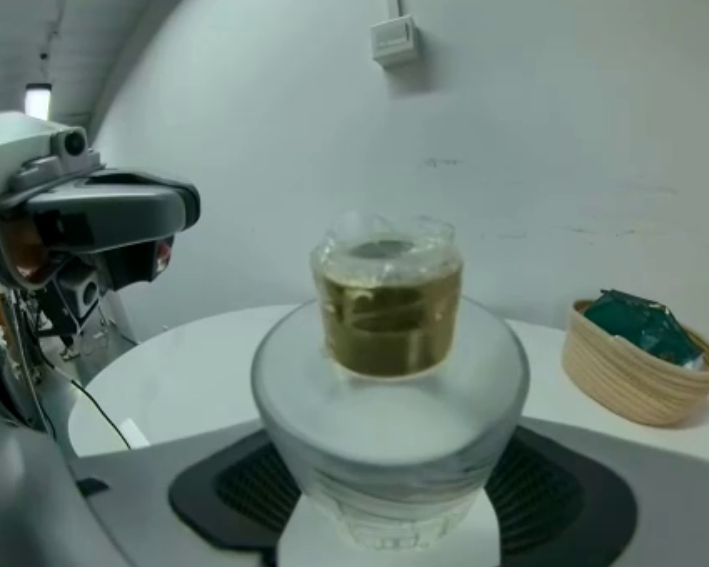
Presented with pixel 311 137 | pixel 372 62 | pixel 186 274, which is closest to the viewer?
pixel 372 62

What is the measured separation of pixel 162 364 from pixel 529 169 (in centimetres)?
84.5

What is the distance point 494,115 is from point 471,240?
252mm

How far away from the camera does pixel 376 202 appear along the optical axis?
0.556 meters

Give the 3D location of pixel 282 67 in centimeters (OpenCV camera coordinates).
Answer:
(-21.5, -59.4, 57.2)

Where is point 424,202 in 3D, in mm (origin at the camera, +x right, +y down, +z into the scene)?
(145, -172, 501)

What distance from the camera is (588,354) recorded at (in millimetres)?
236

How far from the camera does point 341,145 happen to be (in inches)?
21.97

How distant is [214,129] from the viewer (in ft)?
2.534

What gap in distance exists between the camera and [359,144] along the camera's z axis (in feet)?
1.753

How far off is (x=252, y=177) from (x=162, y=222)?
714mm

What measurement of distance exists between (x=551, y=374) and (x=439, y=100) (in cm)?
53.3

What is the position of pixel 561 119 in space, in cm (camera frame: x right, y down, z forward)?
(36.2, -30.6, 31.6)

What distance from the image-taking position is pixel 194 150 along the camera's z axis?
866 mm

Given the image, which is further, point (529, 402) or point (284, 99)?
point (284, 99)

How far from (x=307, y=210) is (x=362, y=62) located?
0.387 m

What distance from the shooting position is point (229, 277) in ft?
3.108

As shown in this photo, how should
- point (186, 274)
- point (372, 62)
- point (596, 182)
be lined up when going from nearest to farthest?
point (596, 182) → point (372, 62) → point (186, 274)

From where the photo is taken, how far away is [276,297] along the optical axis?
0.830 metres

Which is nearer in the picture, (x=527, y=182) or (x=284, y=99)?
(x=527, y=182)

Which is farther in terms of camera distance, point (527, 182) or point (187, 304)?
point (187, 304)

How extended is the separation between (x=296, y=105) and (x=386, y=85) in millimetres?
255

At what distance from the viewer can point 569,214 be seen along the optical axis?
358mm
